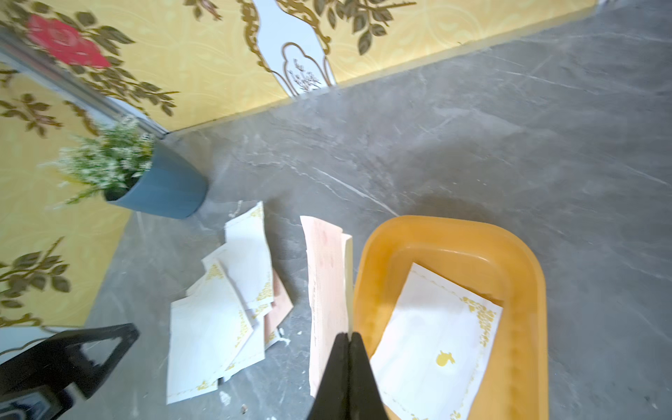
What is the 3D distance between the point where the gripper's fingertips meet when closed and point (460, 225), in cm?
19.4

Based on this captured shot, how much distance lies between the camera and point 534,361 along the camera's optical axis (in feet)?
0.623

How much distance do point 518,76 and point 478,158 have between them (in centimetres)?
14.4

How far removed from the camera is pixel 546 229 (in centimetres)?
27.0

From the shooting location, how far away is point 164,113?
0.626 meters

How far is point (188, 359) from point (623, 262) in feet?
1.879

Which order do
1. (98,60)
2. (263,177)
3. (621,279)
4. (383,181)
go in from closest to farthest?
(621,279)
(383,181)
(263,177)
(98,60)

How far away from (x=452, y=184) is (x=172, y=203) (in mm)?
498

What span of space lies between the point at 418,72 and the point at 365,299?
0.381m

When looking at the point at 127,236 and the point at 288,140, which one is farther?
the point at 127,236

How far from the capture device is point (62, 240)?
1.722 feet

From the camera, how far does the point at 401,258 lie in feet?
1.010

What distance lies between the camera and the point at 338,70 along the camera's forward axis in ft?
1.611

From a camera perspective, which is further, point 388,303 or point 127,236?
point 127,236

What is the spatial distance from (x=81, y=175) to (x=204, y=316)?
0.908 feet

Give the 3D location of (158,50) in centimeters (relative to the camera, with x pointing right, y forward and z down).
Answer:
(-38.0, 48.2, -30.8)

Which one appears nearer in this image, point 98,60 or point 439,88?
point 439,88

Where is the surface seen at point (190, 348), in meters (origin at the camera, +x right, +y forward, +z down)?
(-0.248, 0.382, 0.207)

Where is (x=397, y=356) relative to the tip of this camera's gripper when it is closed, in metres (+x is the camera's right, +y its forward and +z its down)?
(0.059, 0.169, 0.101)

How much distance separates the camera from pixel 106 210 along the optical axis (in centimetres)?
58.2

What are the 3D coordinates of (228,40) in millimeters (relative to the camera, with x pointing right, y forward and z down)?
(-224, 456, -308)

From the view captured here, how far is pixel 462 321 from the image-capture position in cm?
25.6

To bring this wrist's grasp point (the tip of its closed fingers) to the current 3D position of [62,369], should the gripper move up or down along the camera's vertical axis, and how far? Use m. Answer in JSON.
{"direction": "down", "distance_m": 0.061}

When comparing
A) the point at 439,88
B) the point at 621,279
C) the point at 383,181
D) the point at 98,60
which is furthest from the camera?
the point at 98,60

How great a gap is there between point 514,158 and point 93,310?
83.7 centimetres

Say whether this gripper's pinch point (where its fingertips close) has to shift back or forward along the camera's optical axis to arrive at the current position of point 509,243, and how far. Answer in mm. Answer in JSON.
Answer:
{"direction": "forward", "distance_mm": 133}

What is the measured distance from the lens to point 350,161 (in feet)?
1.337
